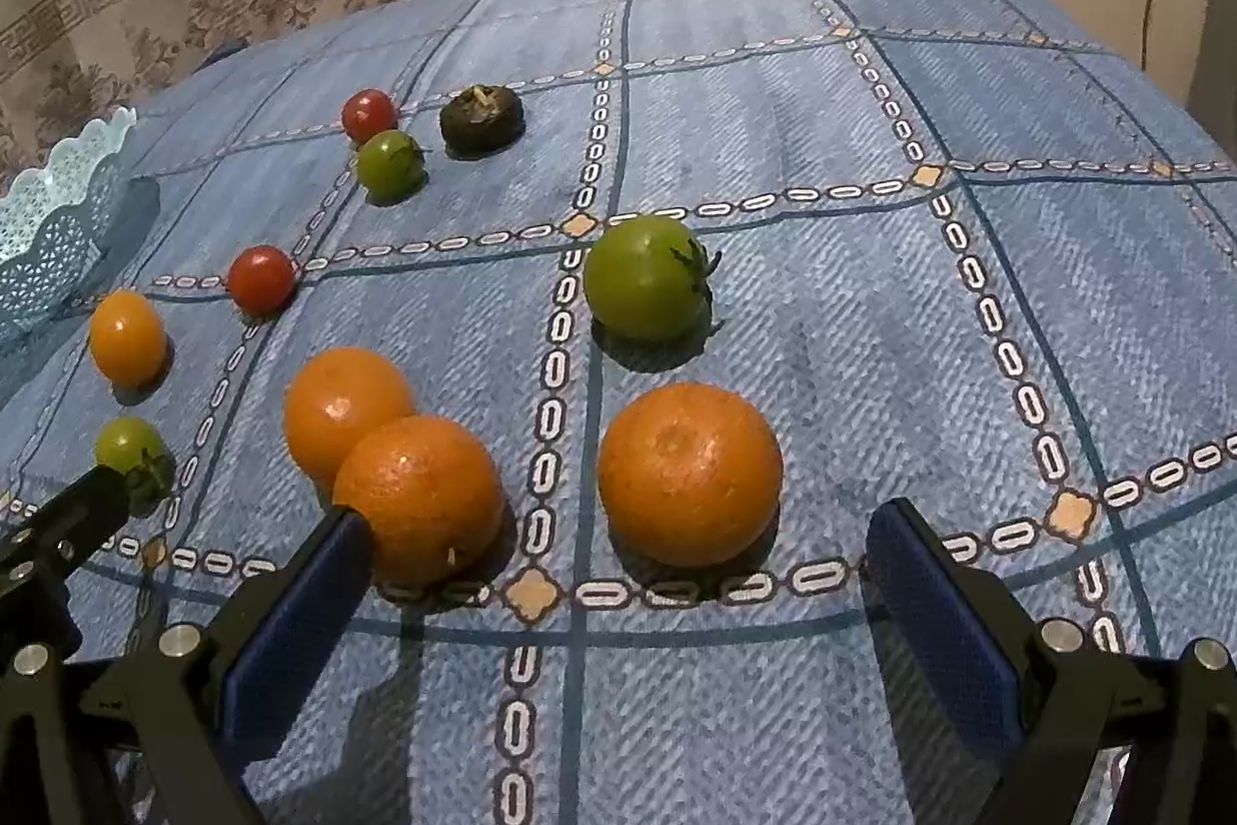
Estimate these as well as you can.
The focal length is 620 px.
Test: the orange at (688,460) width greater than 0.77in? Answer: Yes
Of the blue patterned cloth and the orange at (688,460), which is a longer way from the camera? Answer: The blue patterned cloth
